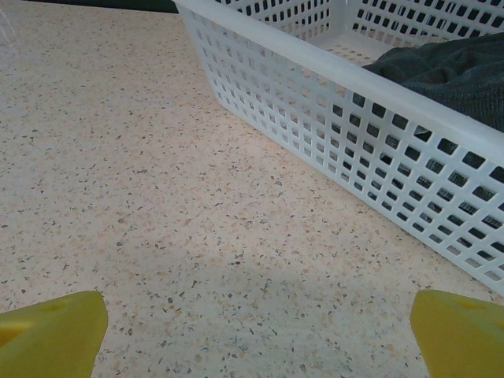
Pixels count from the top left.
With the gripper at the image centre, which of its sides is less likely to bump the cloth located at [428, 68], right or left?
left

If one arm comes in from the left edge of the photo and another from the right, which arm is farther from the cloth located at [428, 68], left or right?
left

In which direction, left or right, would the basket located at [339, 100] travel across the frame if it were brought toward the middle?
left

